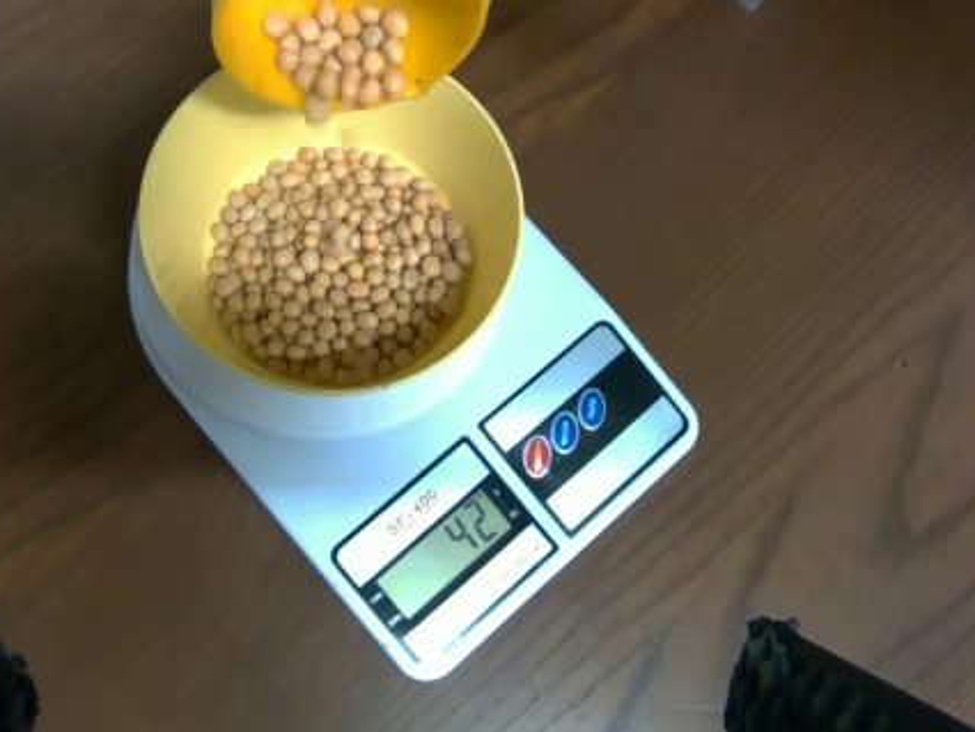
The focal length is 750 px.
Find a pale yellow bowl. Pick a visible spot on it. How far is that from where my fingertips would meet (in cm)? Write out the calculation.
Where the fingertips would meet: pixel (377, 678), depth ≈ 9.5 cm
Pale yellow bowl: pixel (228, 134), depth ≈ 25.3 cm
Forward = object depth - fingertip depth = 25.3 - 9.5 = 15.8 cm
Right of the fingertips ≈ -5.2 cm
Down from the fingertips ≈ -12.9 cm
Distance = sqrt(forward^2 + right^2 + down^2) = sqrt(15.8^2 + (-5.2)^2 + (-12.9)^2) = 21.0 cm
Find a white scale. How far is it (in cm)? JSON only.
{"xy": [441, 485], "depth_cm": 27.7}
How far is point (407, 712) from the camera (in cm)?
27.9
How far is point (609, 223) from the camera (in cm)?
32.6
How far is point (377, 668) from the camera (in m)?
0.28
